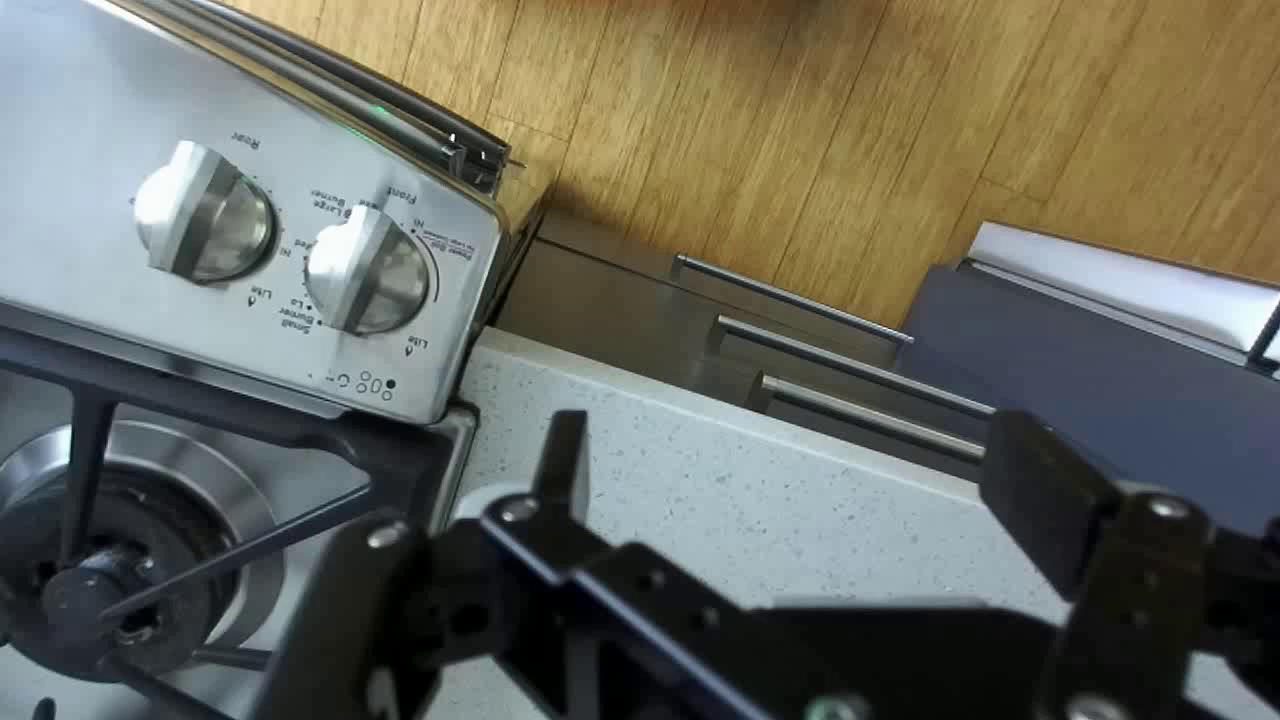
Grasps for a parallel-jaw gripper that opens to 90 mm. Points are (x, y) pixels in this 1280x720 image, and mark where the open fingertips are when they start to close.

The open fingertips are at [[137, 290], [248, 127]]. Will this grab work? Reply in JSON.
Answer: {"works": true}

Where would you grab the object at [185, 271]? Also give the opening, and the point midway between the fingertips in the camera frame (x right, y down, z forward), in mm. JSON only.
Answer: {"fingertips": [[142, 278], [249, 144]], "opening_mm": 71, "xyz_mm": [-181, -60, 295]}

